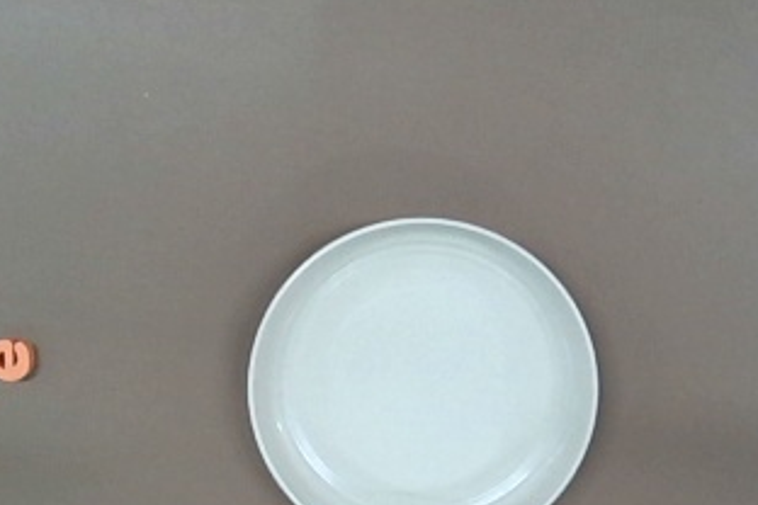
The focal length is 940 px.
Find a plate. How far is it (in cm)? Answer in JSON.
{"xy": [423, 375], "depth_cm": 55.2}
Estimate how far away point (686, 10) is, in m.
0.508
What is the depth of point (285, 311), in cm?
53.1
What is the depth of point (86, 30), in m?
0.515
